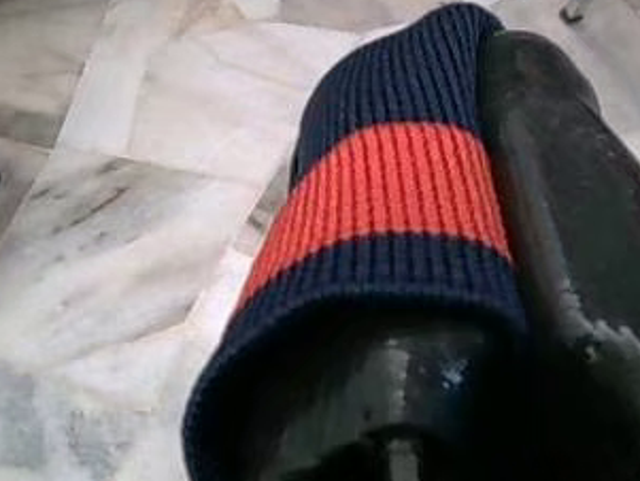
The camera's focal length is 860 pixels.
| excess range of pixel (194, 96) relative to pixel (81, 316) | 19.7 centimeters |
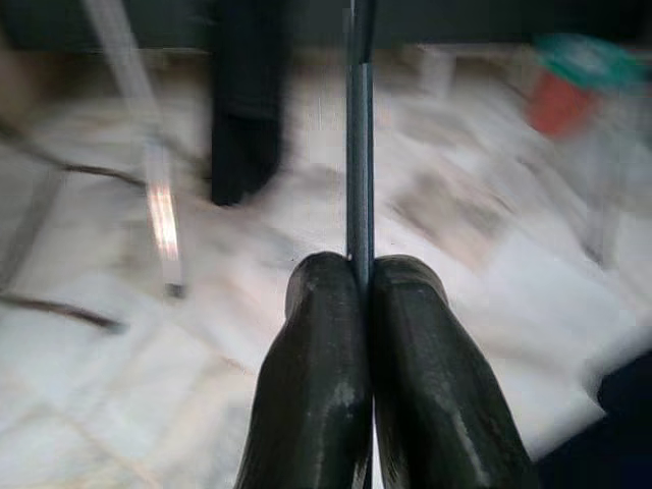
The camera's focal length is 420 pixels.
| excess range of pixel (159, 189) relative to pixel (350, 295) | 77.9 centimeters |
